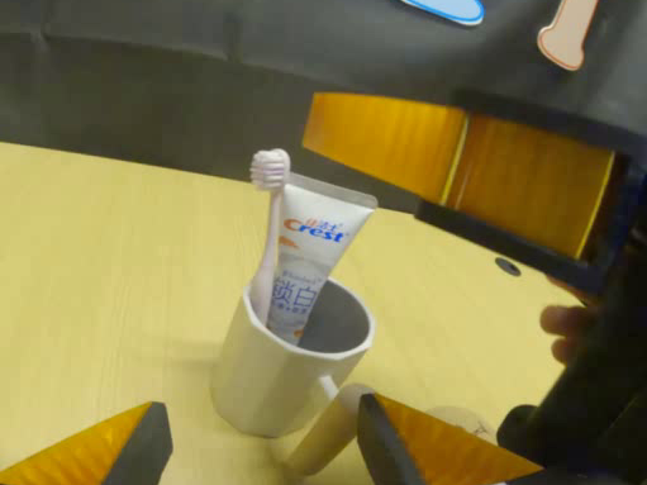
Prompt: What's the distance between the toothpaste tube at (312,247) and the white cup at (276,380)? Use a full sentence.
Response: The white cup at (276,380) lies at a distance from the toothpaste tube at (312,247) of about 9 cm.

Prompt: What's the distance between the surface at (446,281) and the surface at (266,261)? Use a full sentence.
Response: The surface at (266,261) lies at a distance from the surface at (446,281) of about 40 cm.

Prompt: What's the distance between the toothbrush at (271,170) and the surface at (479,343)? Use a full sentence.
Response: The surface at (479,343) lies at a distance from the toothbrush at (271,170) of about 38 cm.

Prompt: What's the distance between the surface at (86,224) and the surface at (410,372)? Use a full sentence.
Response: The surface at (410,372) lies at a distance from the surface at (86,224) of about 38 cm.

